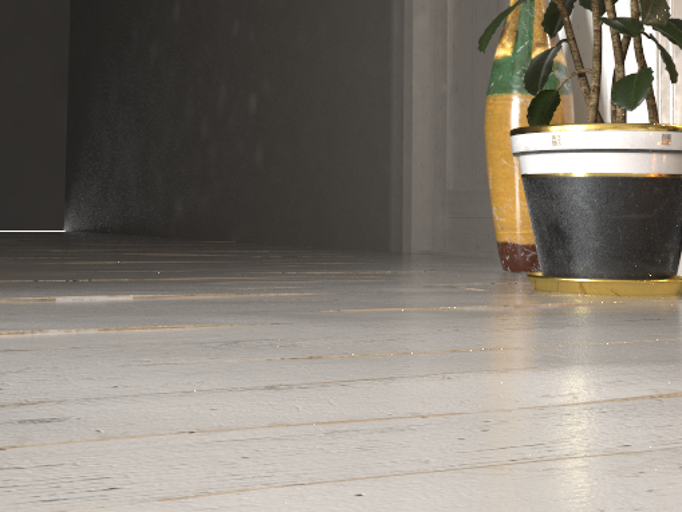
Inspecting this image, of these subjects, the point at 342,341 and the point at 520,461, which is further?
the point at 342,341

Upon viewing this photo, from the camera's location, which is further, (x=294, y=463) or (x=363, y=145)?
(x=363, y=145)

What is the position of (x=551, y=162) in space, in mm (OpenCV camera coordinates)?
(370, -165, 2088)

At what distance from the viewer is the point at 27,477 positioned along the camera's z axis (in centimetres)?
60

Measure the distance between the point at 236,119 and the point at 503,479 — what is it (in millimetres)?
5021

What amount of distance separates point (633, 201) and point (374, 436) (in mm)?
1410

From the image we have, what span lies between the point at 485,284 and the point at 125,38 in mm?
5120

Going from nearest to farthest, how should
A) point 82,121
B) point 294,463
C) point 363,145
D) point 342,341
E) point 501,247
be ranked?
1. point 294,463
2. point 342,341
3. point 501,247
4. point 363,145
5. point 82,121

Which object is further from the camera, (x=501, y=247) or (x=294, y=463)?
(x=501, y=247)

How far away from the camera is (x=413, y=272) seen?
2825 mm

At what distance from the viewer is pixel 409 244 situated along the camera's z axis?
168 inches

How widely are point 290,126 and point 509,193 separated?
2.37 meters

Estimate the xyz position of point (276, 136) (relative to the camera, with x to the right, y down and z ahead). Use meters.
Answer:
(-0.28, -0.52, 5.15)

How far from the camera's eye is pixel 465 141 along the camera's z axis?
4.10m

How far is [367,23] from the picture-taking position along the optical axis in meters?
4.44

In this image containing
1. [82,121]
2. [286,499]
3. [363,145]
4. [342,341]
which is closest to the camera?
[286,499]

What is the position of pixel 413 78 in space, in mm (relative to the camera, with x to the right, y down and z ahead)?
(261, -640, 4241)

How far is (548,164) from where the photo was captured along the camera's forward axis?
209 cm

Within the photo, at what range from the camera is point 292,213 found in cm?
501

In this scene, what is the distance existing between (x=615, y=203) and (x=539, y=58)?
0.42 metres

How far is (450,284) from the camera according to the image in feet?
7.66

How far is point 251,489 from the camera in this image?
1.88 ft

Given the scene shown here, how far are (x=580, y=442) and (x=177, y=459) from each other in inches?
9.6
